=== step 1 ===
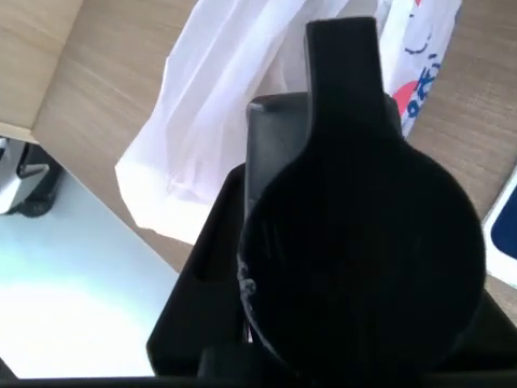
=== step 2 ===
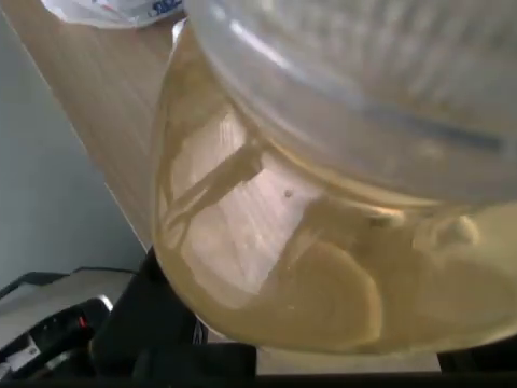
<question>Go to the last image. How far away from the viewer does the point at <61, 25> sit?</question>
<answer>Close to 46.3 cm.</answer>
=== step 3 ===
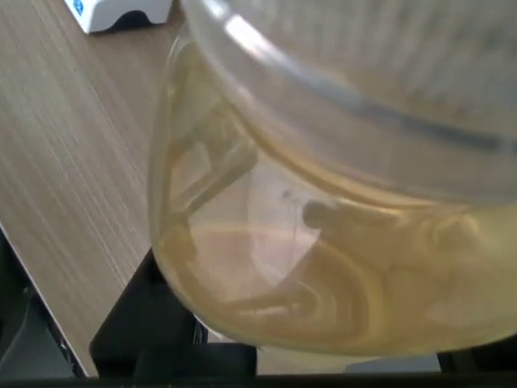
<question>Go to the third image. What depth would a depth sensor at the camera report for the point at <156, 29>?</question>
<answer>It's 44.3 cm away.</answer>
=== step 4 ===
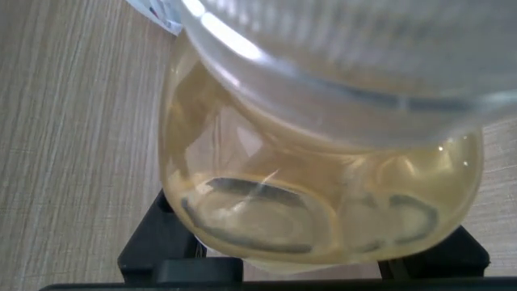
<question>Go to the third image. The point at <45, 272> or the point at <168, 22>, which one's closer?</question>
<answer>The point at <45, 272> sits closer.</answer>
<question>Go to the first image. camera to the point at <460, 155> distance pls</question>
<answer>It's about 21.3 cm away.</answer>
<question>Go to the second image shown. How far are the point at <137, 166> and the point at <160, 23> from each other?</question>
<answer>Estimated: 22.4 cm.</answer>
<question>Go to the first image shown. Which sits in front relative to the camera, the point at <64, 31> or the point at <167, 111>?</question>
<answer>The closer one is the point at <167, 111>.</answer>
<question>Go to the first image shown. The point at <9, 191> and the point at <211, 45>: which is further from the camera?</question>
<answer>I think the point at <9, 191>.</answer>
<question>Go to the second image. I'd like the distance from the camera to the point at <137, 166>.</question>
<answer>About 36.1 cm from the camera.</answer>
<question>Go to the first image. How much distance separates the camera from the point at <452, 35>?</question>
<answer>The camera is 22.8 cm from the point at <452, 35>.</answer>
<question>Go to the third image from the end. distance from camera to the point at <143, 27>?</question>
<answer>Roughly 46.3 cm from the viewpoint.</answer>
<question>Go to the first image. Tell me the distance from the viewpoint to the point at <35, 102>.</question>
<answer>The point at <35, 102> sits about 53.1 cm away.</answer>
